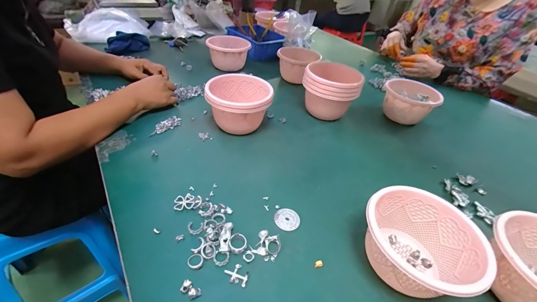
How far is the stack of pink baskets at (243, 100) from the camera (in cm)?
59.2
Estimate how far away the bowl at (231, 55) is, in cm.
88.3
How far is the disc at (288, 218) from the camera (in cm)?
41.5
